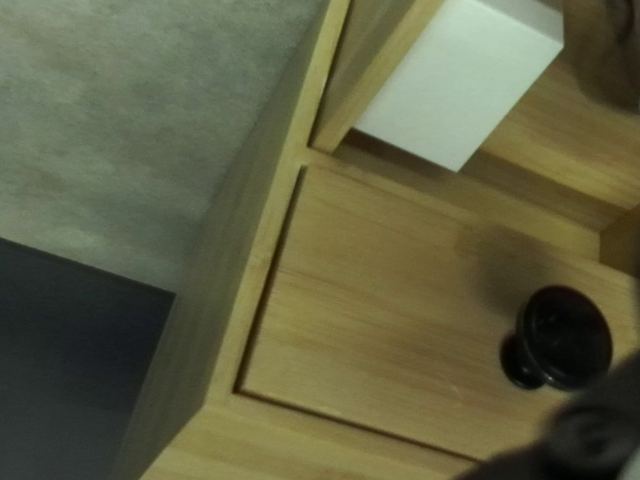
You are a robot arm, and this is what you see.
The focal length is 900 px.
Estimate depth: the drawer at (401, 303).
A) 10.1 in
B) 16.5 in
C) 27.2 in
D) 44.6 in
A) 10.1 in
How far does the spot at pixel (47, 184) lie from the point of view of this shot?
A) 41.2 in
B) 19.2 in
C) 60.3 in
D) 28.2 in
B) 19.2 in
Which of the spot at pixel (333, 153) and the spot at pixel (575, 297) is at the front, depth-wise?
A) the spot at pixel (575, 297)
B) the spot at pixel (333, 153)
A) the spot at pixel (575, 297)
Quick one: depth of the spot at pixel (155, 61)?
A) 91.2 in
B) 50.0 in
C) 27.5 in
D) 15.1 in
D) 15.1 in
